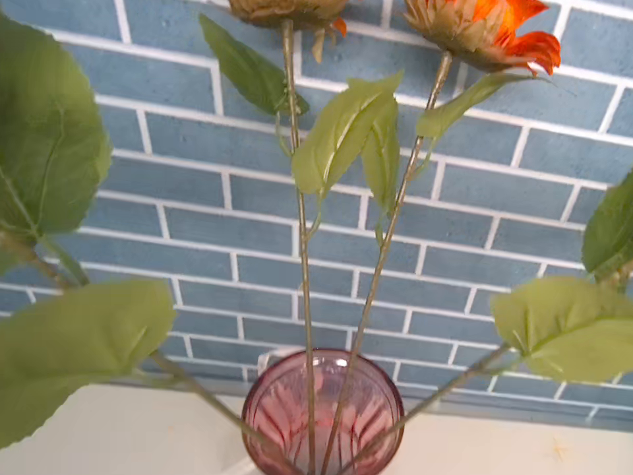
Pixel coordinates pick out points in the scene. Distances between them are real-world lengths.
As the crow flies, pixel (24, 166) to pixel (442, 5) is 0.192 m.
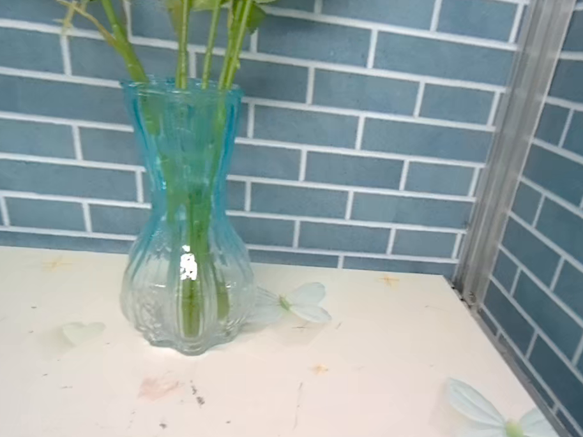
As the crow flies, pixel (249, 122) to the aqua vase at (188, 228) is 0.210 m.
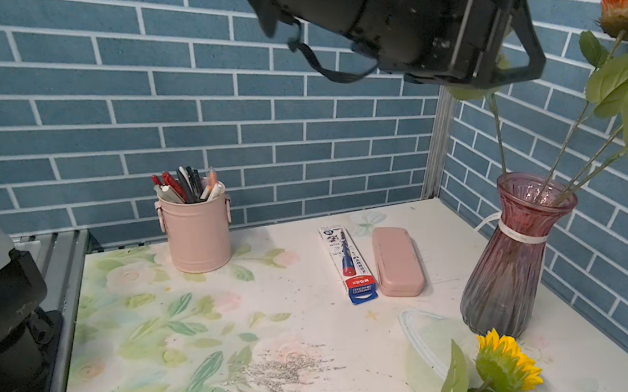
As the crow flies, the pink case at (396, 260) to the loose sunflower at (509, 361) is 0.250 m.
